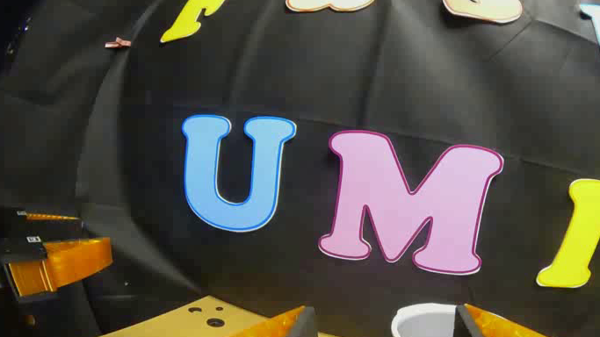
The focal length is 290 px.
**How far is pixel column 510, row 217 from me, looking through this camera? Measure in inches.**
17 inches

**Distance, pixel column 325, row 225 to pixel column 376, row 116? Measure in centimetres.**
29 centimetres

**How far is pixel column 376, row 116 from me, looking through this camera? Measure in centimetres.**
56 centimetres

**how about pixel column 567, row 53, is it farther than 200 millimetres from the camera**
yes

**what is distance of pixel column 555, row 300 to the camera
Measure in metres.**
0.38 metres

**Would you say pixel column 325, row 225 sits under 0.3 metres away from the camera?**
no

